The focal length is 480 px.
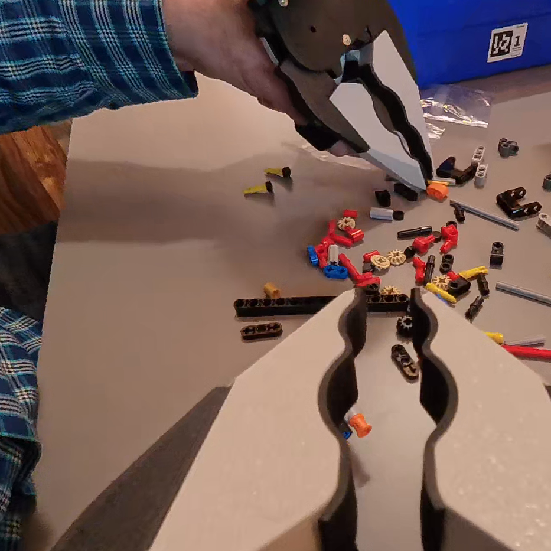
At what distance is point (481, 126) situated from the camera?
41.9 centimetres

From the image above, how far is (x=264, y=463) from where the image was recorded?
76 millimetres

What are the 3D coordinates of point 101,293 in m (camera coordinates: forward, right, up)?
(0.337, -0.103, -0.016)

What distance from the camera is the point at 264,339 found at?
28.1 centimetres

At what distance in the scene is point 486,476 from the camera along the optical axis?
0.066 meters

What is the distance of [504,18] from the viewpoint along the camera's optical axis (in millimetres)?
450

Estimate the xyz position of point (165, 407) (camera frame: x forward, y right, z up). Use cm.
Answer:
(26.0, -5.4, -7.1)

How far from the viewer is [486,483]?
65 millimetres

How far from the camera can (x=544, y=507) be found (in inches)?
2.32

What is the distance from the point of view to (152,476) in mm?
78

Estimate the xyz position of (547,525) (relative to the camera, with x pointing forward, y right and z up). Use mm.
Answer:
(56, 38, -35)

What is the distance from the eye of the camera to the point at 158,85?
14.45 inches
